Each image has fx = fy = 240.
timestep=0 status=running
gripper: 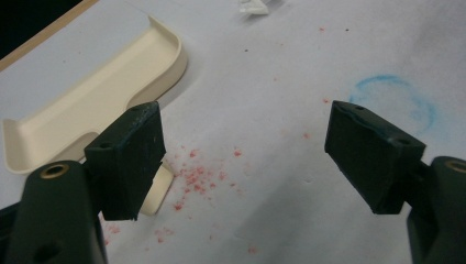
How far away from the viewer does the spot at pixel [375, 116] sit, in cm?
9.2 centimetres
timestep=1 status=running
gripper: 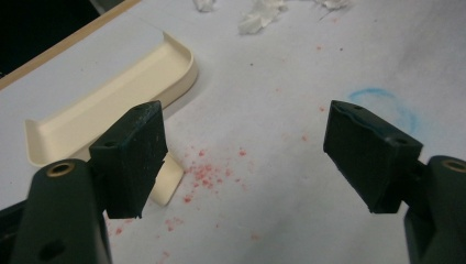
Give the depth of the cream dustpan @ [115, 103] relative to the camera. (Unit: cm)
24.9 centimetres
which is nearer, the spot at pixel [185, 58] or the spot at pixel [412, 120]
the spot at pixel [412, 120]
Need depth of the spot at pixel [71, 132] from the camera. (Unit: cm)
24.1 centimetres
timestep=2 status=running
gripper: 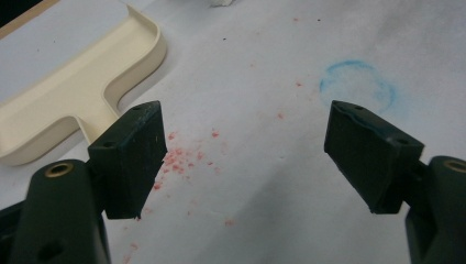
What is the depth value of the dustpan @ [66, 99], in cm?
22.0 centimetres
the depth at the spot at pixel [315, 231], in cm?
12.2 centimetres
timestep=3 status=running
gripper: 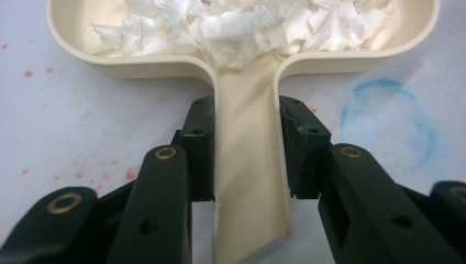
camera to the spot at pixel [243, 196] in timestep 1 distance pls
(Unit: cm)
15.9 centimetres
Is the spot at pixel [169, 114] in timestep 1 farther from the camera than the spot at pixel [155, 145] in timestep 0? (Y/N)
Y
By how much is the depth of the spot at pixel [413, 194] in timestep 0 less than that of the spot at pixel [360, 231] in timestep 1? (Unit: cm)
5.7 centimetres
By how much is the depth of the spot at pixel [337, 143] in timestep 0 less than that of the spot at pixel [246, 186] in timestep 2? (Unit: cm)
3.7 centimetres
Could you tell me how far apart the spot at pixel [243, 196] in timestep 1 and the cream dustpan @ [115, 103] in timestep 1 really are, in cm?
17.4 centimetres
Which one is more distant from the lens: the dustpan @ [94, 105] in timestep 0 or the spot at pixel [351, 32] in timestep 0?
the dustpan @ [94, 105] in timestep 0
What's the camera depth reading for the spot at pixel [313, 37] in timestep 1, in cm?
23.1 centimetres
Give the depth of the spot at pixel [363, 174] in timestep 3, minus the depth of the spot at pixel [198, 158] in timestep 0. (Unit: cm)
-10.2 centimetres
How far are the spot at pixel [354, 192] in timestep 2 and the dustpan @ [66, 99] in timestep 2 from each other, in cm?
24.6 centimetres
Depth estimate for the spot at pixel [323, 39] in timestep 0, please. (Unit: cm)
18.9 centimetres
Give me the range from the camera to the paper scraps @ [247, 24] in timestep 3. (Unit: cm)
10.7 centimetres
